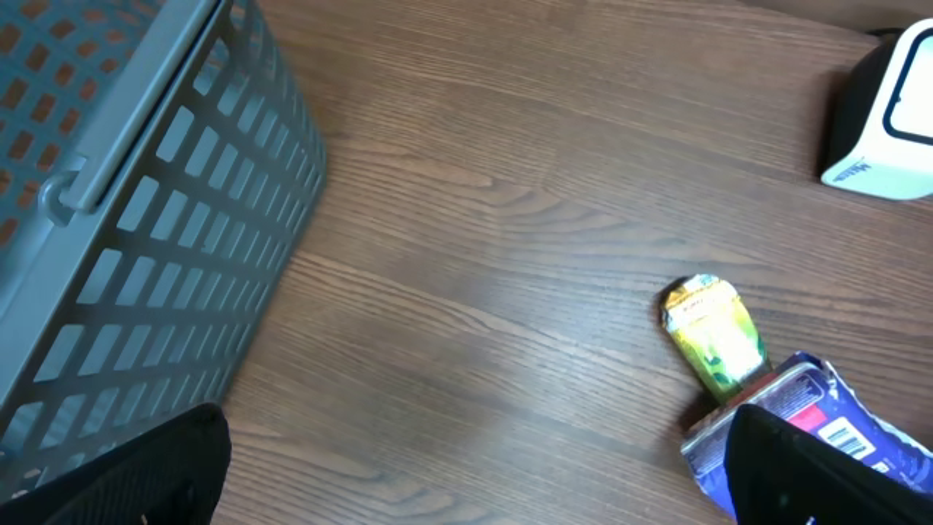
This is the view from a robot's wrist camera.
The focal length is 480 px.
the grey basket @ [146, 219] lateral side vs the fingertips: left
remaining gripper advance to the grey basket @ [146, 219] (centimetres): 13.6
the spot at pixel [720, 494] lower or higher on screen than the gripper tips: lower
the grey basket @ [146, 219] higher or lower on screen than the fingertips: higher
